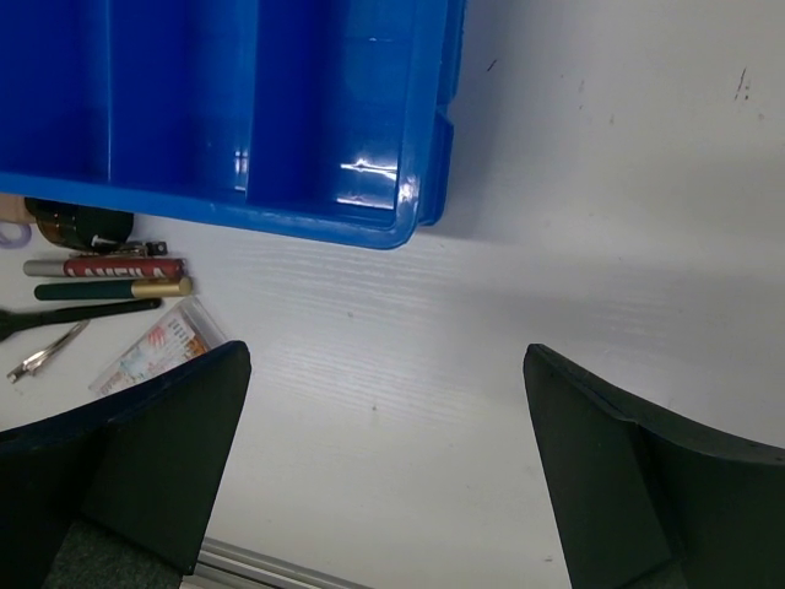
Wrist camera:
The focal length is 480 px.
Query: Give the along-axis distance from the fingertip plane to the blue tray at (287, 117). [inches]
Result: approximately 6.1 in
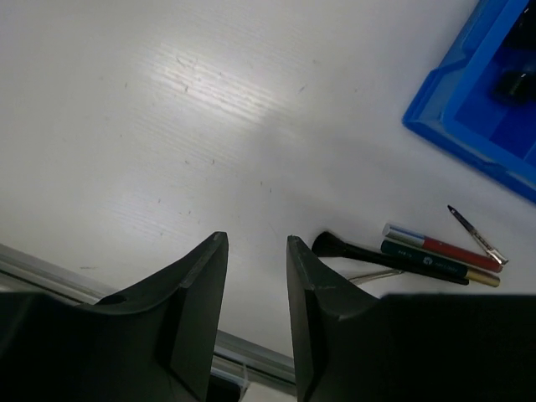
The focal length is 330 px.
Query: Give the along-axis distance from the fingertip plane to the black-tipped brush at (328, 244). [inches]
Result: approximately 3.9 in
